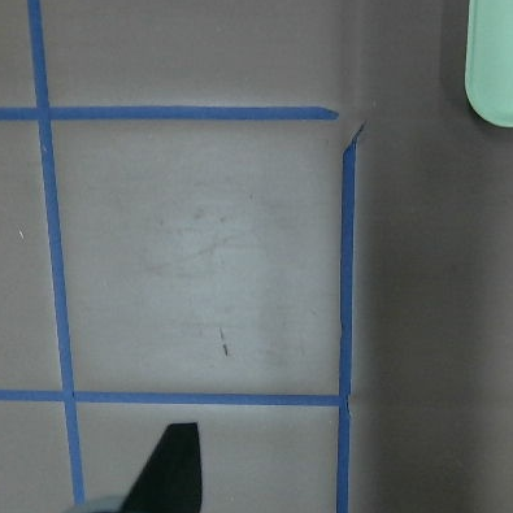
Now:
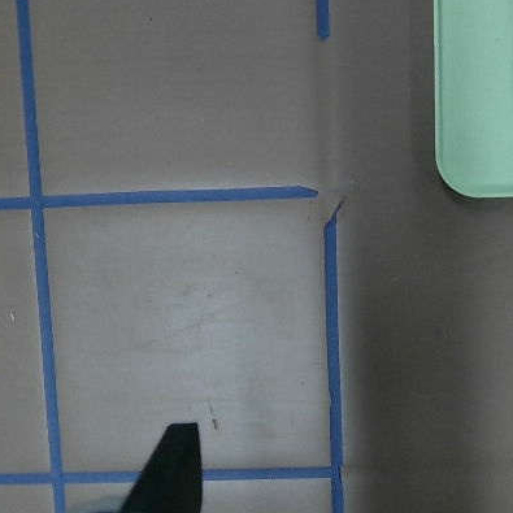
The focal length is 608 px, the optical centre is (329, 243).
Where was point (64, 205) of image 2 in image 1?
[72, 120]
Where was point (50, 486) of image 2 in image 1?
[61, 404]
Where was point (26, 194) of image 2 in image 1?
[32, 104]
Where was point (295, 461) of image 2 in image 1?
[304, 388]
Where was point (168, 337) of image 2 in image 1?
[179, 260]
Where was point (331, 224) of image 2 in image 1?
[351, 149]
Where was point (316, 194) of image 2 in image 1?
[336, 116]
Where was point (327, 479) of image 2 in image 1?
[335, 408]
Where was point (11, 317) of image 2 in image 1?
[18, 234]
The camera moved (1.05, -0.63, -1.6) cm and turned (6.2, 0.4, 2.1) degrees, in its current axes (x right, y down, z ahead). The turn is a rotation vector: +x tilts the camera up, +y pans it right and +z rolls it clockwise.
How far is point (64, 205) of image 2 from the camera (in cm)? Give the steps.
Match in image 1: (72, 120)
Lens distortion: small
Without the rotation = (72, 120) rotated by (-6.2, -0.4, -2.1) degrees = (68, 196)
Parallax in y = 196 - 205 = -9 px, too small to triangulate
Estimated depth ~ 50.4 cm
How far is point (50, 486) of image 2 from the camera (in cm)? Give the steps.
Match in image 1: (61, 404)
Lens distortion: small
Without the rotation = (61, 404) rotated by (-6.2, -0.4, -2.1) degrees = (54, 488)
Parallax in x = 54 - 50 = 4 px, too small to triangulate
Estimated depth ~ 52.8 cm
